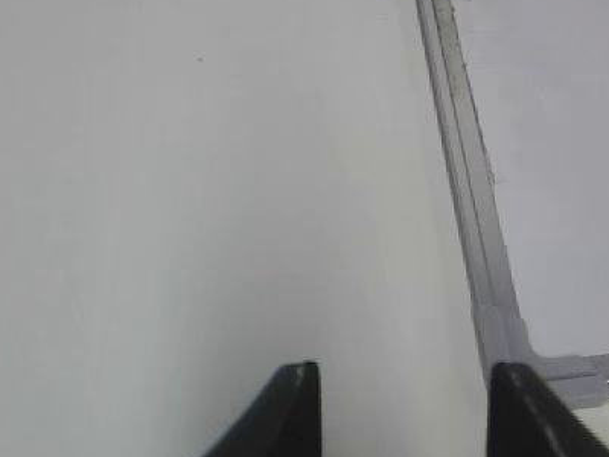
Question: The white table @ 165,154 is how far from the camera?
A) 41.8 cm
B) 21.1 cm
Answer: A

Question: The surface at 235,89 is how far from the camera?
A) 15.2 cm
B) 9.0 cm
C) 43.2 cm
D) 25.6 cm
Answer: C

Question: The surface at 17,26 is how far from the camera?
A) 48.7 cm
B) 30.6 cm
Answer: A

